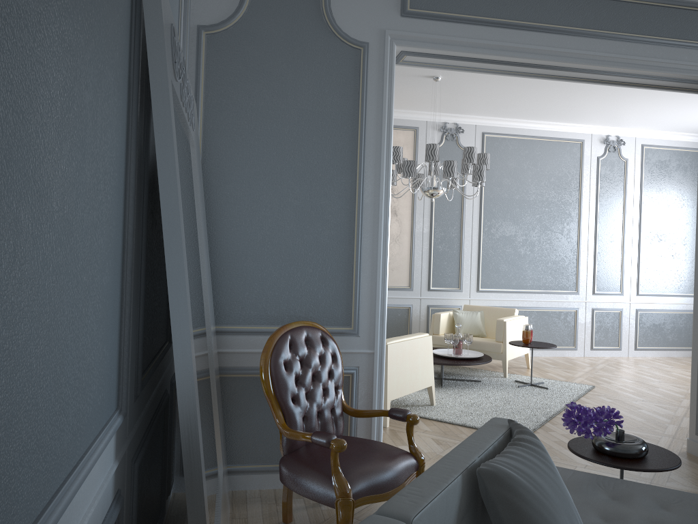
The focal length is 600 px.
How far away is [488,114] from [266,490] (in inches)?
201

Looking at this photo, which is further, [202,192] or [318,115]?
[318,115]

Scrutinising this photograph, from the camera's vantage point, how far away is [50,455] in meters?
0.85

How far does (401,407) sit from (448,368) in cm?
172

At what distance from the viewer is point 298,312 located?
2920mm

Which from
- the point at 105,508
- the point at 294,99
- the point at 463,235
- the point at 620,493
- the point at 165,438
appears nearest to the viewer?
the point at 105,508

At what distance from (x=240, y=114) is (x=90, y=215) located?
1924mm

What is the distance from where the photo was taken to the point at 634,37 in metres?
3.24

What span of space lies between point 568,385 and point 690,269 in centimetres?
318

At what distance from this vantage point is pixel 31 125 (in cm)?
72

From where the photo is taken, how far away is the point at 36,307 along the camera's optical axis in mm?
765

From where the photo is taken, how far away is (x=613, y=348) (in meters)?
7.27

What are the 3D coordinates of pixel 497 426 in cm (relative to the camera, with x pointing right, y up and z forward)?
(42, -49, 169)

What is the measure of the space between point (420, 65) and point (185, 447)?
8.27 ft

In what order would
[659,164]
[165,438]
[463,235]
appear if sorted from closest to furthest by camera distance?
[165,438] → [463,235] → [659,164]

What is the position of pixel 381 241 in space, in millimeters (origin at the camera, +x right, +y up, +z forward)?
(160, 51, 2985)

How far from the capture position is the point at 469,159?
5017 mm

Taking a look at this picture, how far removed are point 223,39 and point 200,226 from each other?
0.95 metres

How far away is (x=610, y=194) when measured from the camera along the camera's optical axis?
286 inches

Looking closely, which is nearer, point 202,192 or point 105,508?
point 105,508

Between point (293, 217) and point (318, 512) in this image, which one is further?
point (293, 217)

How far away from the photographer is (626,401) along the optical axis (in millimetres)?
4981

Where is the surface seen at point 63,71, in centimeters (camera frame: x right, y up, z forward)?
(-40, 25, 84)
